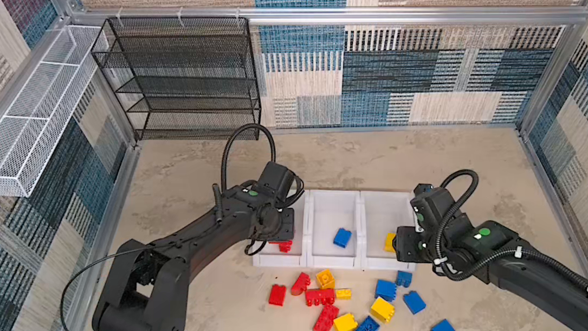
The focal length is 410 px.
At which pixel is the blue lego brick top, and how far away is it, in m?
(403, 279), 0.907 m
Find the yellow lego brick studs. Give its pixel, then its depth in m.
(326, 280), 0.894 m
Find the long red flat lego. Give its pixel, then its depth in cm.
(327, 296), 88.0 cm
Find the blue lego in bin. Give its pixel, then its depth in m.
(342, 236), 0.997 m
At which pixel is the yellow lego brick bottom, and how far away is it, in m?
(343, 325), 0.847 m
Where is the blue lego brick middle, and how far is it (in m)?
(414, 304), 0.893 m
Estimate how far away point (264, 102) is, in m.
1.187
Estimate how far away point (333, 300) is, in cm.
88.4
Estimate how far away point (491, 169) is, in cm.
114.0
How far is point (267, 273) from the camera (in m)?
0.946
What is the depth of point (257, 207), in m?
0.649
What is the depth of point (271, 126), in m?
1.250
